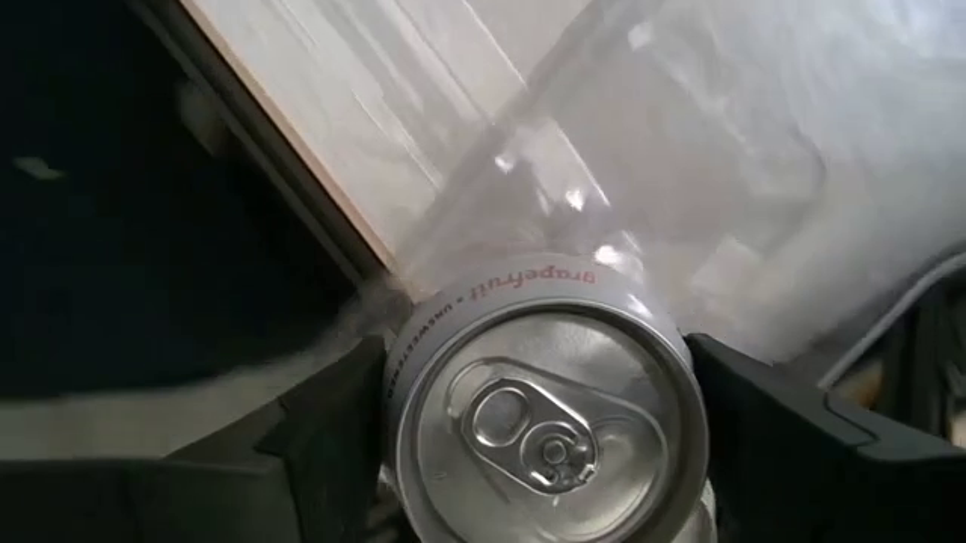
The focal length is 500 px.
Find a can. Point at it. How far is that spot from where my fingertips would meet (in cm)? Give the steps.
Where the fingertips would meet: at (538, 358), depth ≈ 10.9 cm
Can: at (548, 424), depth ≈ 8.6 cm
Forward = object depth - fingertip depth = 8.6 - 10.9 = -2.3 cm
Right of the fingertips ≈ 0.0 cm
Down from the fingertips ≈ 0.8 cm
Distance = √(forward² + right² + down²) = √((-2.3)² + 0.0² + 0.8²) = 2.4 cm
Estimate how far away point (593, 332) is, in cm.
8.5
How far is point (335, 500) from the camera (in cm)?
7.2
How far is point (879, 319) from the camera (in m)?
0.29
